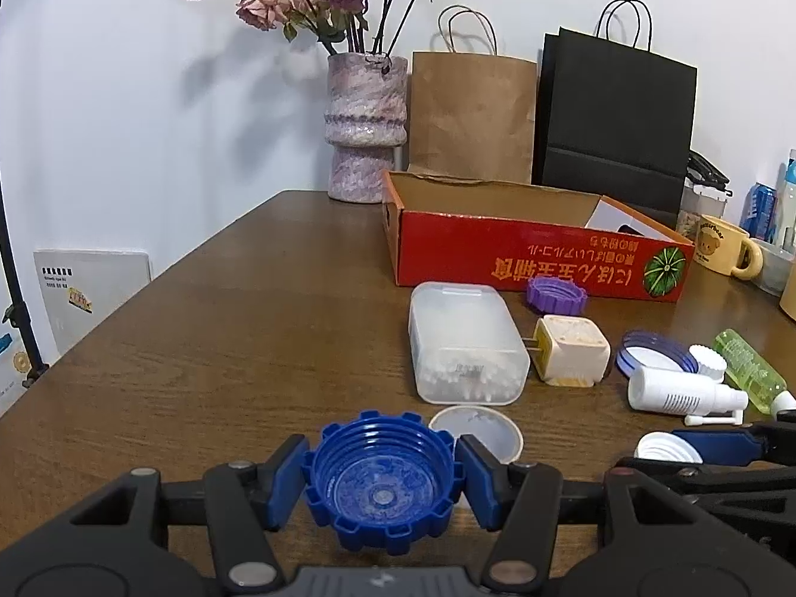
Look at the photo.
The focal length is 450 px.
### From the point of view of a person staring straight into this camera, is the white cap at (709, 366) toward their left or right?
Left

### Scanning the photo from left to right, which object comes up first: the white cap at (709, 366) or the blue ridged cap at (385, 479)?
The blue ridged cap

